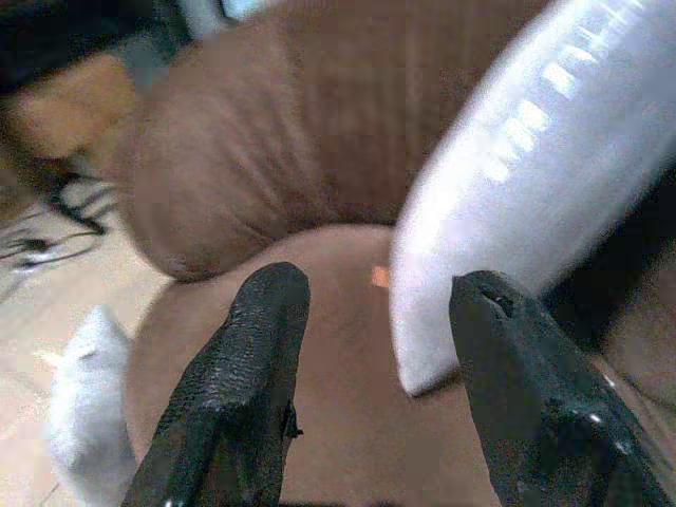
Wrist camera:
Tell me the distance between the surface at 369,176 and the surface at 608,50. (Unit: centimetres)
roughly 41.6 centimetres
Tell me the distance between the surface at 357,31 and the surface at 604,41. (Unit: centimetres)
roughly 40.2 centimetres
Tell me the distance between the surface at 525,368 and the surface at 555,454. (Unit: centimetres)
roughly 1.3 centimetres
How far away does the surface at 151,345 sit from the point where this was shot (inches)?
roughly 24.8 inches
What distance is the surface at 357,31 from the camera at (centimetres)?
roughly 60.8 centimetres
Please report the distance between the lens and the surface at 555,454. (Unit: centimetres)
roughly 6.1 centimetres
